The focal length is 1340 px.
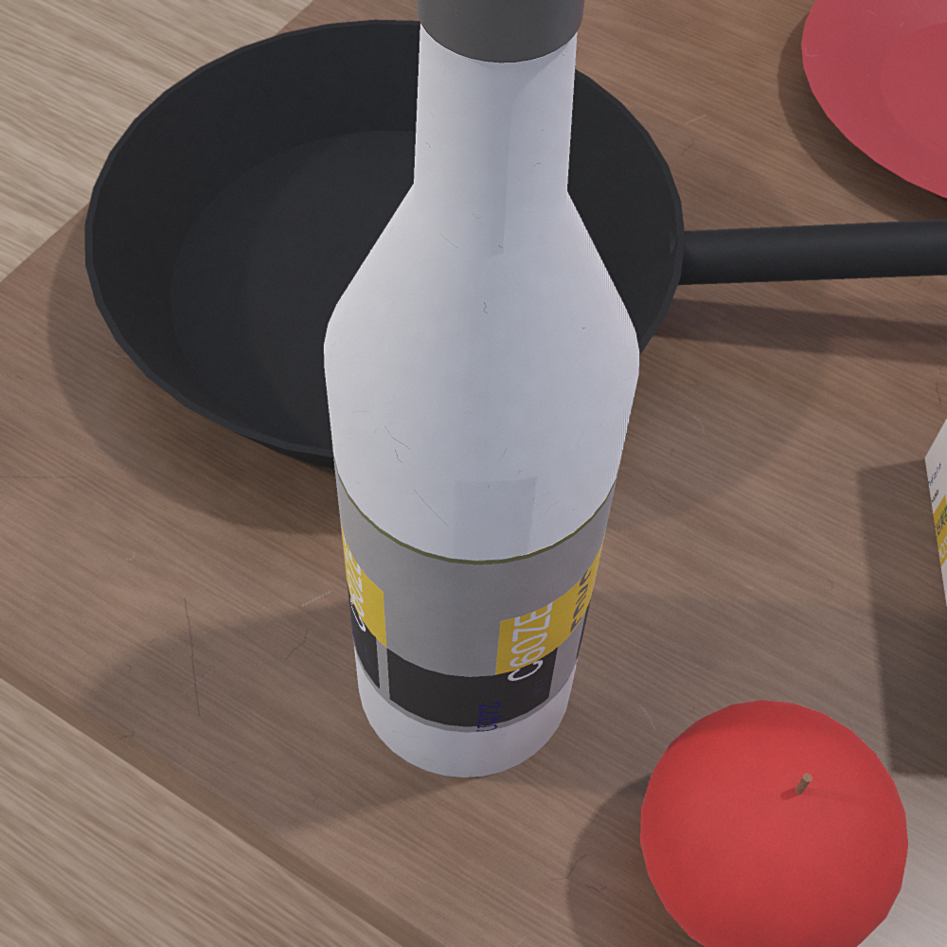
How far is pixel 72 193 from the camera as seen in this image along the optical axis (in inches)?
69.77

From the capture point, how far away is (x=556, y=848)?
0.444 meters

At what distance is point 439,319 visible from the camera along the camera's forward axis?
28.1 centimetres

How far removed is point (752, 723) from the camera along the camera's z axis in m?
0.399

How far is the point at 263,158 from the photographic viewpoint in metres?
0.610

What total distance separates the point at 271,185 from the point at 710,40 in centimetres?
23.8

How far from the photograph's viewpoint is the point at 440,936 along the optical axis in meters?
0.428

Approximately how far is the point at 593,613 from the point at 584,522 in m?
0.160

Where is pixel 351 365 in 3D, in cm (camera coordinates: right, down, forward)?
(-2.8, -2.5, 30.5)

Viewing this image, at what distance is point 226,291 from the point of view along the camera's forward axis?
56.7 cm

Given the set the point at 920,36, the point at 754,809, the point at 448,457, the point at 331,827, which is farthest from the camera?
the point at 920,36

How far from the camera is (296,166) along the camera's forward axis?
0.609 meters

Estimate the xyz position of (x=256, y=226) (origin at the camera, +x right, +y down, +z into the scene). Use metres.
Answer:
(-0.096, -0.108, 0.588)

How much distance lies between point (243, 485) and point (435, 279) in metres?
0.259

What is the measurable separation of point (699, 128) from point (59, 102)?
1.452m

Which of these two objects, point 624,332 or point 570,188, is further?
point 570,188

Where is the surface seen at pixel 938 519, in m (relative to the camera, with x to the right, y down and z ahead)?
(0.178, 0.018, 0.512)

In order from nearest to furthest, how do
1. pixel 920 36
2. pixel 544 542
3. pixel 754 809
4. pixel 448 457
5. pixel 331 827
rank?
pixel 448 457 → pixel 544 542 → pixel 754 809 → pixel 331 827 → pixel 920 36

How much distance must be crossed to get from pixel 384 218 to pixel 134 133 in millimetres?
112

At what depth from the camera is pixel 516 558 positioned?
0.333 metres

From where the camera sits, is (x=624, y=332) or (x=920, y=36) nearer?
(x=624, y=332)

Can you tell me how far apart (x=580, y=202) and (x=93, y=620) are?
278mm

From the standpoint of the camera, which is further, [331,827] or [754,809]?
[331,827]
